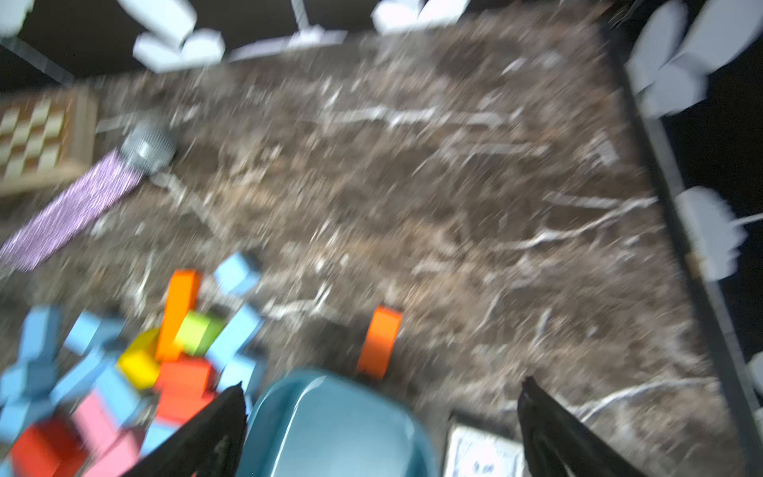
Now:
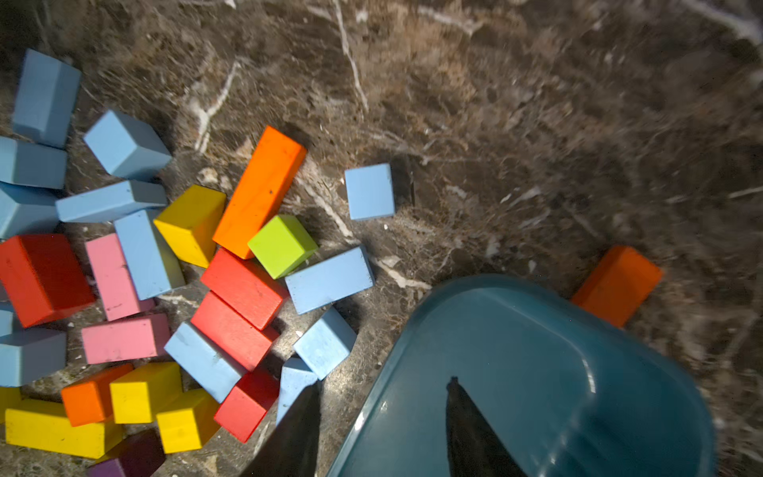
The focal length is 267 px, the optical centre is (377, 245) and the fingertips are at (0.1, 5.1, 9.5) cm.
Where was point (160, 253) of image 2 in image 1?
[125, 388]
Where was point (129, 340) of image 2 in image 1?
[114, 463]
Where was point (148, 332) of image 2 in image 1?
[126, 450]
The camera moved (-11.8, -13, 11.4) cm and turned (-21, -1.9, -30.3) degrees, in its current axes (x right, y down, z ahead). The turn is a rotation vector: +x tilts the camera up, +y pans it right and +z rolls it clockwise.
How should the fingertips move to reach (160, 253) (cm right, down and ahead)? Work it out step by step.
Same point in image 1: (125, 388)
Lens distortion: small, but non-square pixels can throw off triangulation
Depth by eye ≈ 20.3 cm
Right of the camera = (x − centre x) × depth / focal length = (160 − 377) × 20.3 / 267 = -16.5 cm
Down from the camera = (y − centre y) × depth / focal length = (253 − 245) × 20.3 / 267 = 0.6 cm
Offset = (right, down, depth) − fingertips = (-16.5, 0.6, 20.3) − (0.1, 5.1, 9.5) = (-16.6, -4.5, 10.8) cm
Between the fingers? no
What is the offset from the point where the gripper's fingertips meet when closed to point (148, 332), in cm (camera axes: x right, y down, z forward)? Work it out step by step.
Same point in image 1: (126, 450)
Lens distortion: small, but non-square pixels can throw off triangulation
Depth by eye ≈ 20.7 cm
Right of the camera ≈ -17.8 cm
Down from the camera ≈ 6.3 cm
Offset = (right, down, depth) − fingertips = (-17.8, 6.3, 20.7) − (0.1, 5.1, 9.5) = (-17.9, 1.2, 11.2) cm
Between the fingers? no
